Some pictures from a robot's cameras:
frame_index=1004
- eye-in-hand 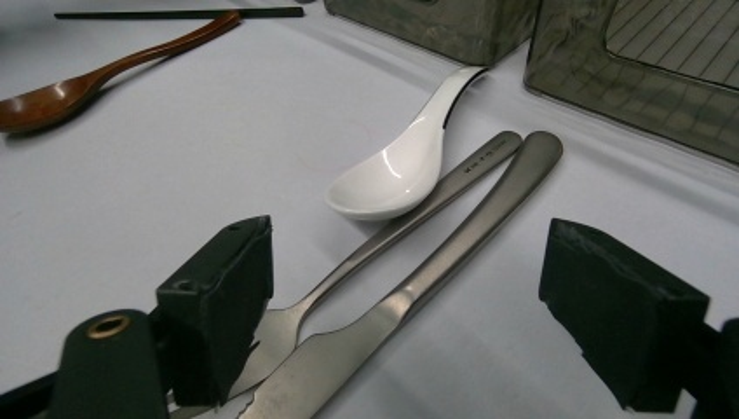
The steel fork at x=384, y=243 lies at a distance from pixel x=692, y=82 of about 13.8 centimetres.
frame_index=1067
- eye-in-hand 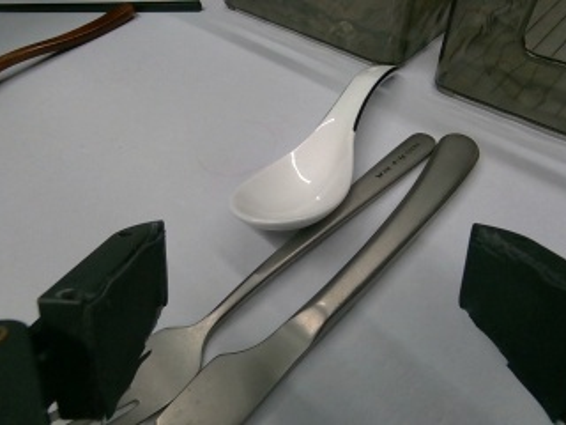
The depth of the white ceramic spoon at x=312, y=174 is 16.1 centimetres.
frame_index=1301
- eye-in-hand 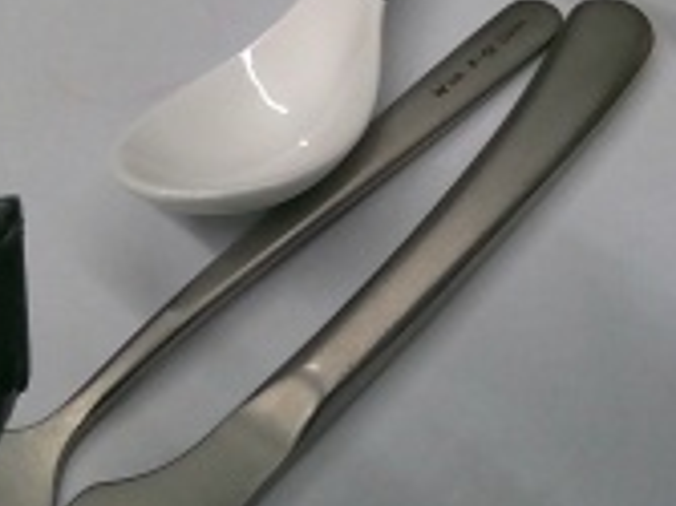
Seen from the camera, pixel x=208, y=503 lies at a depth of 12.9 centimetres.
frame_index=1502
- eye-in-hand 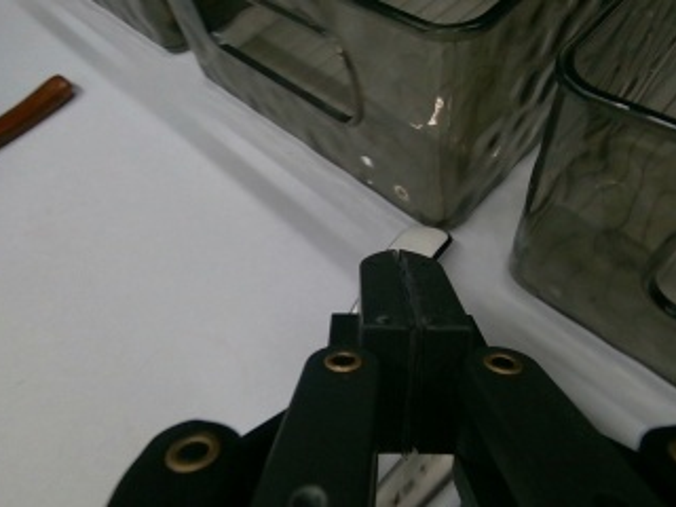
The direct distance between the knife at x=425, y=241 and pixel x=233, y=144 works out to 9.4 centimetres.
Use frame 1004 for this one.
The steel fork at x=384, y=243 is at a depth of 15.2 centimetres.
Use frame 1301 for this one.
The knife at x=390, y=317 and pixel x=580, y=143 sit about 5.1 centimetres from each other.
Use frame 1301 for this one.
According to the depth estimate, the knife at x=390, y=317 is 14.4 centimetres from the camera.
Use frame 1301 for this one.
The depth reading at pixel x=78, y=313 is 15.0 centimetres.
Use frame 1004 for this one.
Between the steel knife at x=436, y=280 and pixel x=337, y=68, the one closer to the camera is the steel knife at x=436, y=280.
